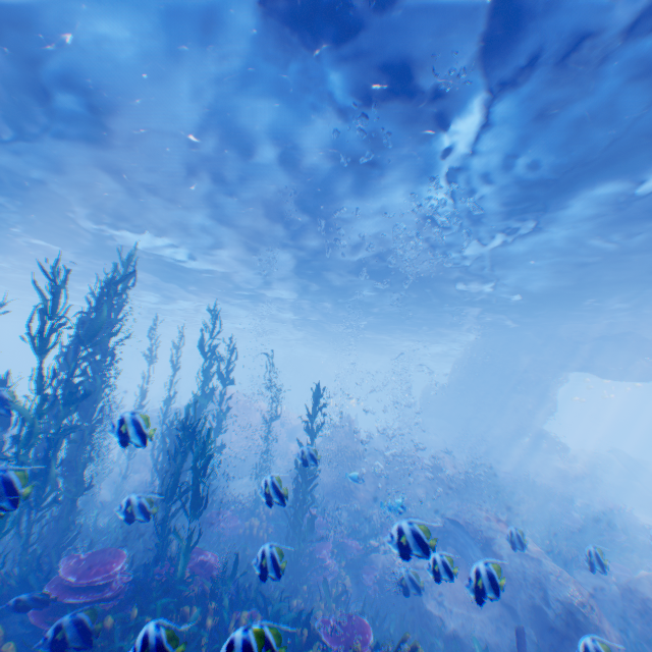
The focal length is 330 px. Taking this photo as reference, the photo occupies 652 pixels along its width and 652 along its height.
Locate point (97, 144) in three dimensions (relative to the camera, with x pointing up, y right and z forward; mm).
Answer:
(5779, -7268, 10359)

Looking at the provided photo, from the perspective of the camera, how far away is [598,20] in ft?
19.1

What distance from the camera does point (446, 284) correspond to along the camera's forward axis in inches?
740

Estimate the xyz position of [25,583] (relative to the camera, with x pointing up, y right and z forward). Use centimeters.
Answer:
(-528, -616, 669)

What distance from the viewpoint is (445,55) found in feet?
21.9

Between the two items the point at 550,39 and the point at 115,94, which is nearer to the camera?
the point at 550,39

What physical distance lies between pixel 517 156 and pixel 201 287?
21.6 metres

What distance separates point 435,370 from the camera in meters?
60.8

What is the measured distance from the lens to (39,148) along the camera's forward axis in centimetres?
1086

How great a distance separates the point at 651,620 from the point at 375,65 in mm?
15126

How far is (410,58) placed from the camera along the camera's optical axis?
679 cm

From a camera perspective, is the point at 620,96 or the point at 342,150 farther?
the point at 342,150

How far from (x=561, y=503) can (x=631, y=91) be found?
1905 cm

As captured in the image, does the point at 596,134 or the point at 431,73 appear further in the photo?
the point at 596,134

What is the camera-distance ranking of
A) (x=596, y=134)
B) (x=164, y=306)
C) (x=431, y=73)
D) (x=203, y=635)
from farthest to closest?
1. (x=164, y=306)
2. (x=596, y=134)
3. (x=431, y=73)
4. (x=203, y=635)

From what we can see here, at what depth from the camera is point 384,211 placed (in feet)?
40.3

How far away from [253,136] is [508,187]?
315 inches

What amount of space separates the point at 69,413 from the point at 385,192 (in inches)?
432

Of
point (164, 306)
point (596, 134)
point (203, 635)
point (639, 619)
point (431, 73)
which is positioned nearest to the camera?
point (203, 635)

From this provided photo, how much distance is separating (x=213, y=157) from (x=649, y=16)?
10358 millimetres

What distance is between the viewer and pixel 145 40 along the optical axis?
7008 millimetres

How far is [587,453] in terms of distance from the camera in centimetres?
3500

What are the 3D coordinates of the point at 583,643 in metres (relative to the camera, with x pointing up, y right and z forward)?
(-4.41, 3.57, 4.53)
